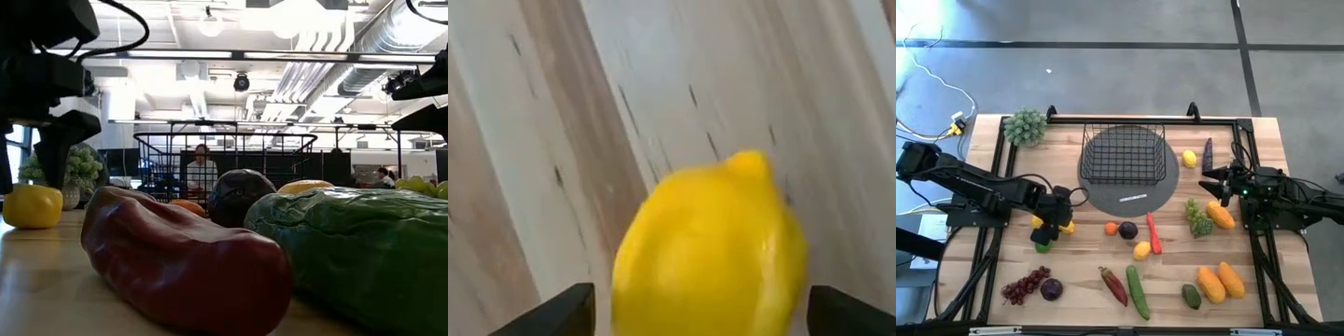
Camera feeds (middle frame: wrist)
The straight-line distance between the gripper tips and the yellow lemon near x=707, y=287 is 0.9 cm.
